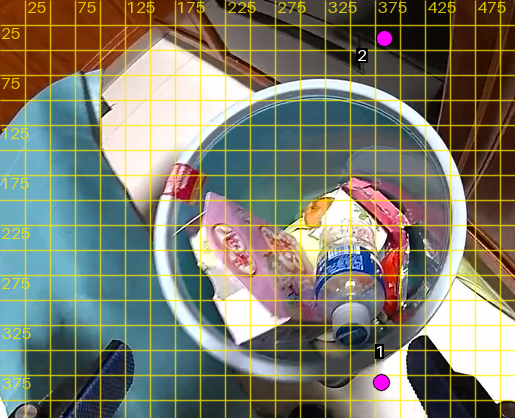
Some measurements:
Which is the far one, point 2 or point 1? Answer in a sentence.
My answer is point 1.

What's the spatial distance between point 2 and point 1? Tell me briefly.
Best guess: 21.8 inches.

